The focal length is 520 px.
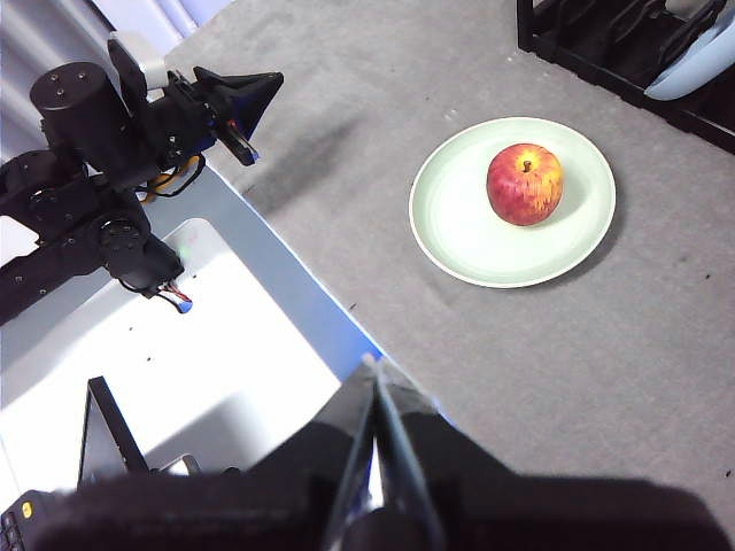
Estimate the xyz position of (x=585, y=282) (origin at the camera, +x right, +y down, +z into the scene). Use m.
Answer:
(0.195, 0.009, 0.487)

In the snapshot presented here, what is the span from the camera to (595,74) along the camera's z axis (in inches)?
22.33

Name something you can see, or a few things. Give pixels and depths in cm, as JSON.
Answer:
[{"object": "apple", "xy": [525, 185], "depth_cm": 46.8}, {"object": "plate", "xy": [459, 235], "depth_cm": 54.0}]

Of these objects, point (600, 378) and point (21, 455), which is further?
point (21, 455)

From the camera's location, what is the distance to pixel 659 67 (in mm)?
519

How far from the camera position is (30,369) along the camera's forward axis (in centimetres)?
60.7

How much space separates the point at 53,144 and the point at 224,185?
0.856 feet

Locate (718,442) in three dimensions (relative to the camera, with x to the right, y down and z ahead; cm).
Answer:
(26.6, 13.2, 40.5)

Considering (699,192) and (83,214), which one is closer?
(83,214)

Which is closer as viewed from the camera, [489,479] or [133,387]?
[489,479]

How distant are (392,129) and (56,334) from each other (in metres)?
0.469

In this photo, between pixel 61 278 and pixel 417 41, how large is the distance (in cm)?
50.4

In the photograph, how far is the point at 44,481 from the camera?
1.769 ft

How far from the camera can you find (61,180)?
0.417 meters

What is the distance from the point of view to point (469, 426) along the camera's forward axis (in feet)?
1.505

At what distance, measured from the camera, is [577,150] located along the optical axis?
1.733 ft

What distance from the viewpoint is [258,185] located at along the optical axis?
643 mm

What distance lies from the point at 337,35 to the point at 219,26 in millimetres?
204
